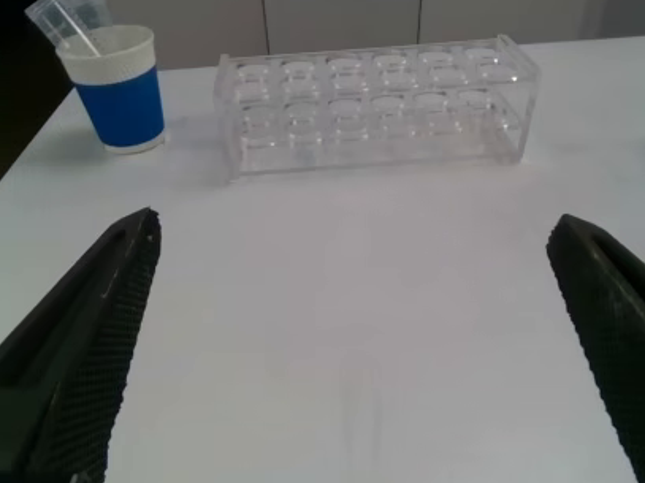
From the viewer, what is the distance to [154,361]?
0.916 ft

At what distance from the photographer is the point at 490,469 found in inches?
8.89

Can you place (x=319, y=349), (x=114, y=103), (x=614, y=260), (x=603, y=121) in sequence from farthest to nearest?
(x=603, y=121) → (x=114, y=103) → (x=319, y=349) → (x=614, y=260)

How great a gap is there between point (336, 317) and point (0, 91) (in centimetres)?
281.5

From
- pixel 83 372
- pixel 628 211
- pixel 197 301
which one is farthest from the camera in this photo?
pixel 628 211

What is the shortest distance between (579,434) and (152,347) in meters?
0.222

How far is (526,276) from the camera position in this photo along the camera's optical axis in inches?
12.50

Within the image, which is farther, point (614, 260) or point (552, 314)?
point (552, 314)

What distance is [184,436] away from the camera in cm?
24.4

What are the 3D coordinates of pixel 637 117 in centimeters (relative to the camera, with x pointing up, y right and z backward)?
(10.9, 27.8, -45.9)

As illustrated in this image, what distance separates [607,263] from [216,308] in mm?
243

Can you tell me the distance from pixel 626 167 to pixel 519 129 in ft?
0.291

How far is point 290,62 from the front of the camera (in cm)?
41.4

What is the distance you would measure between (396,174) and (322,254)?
4.26 inches

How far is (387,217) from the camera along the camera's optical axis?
368mm

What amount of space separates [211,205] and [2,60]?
10.041 feet

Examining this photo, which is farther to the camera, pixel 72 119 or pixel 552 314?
pixel 72 119

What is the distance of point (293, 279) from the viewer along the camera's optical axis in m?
0.324

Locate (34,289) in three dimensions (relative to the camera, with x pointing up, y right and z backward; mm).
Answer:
(-31, -189, -328)

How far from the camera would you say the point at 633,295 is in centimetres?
9.1

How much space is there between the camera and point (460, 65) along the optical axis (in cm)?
40.2

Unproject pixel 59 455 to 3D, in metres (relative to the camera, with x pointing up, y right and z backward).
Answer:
(-0.029, -0.036, -0.068)
